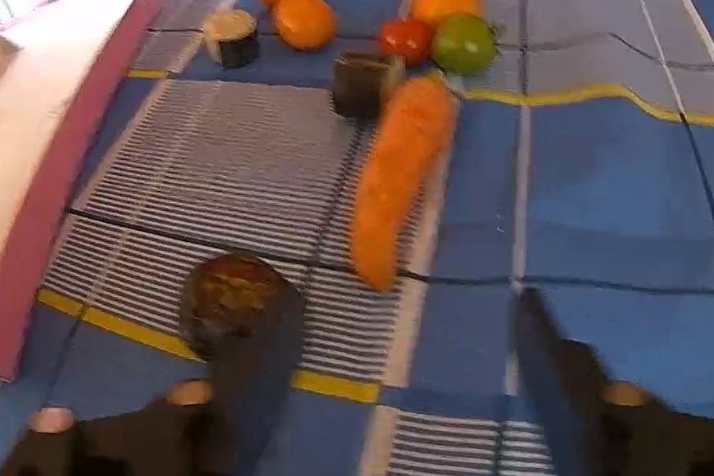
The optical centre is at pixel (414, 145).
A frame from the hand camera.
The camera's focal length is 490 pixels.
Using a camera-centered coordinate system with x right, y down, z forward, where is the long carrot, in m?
(-0.002, 0.003, 0.194)
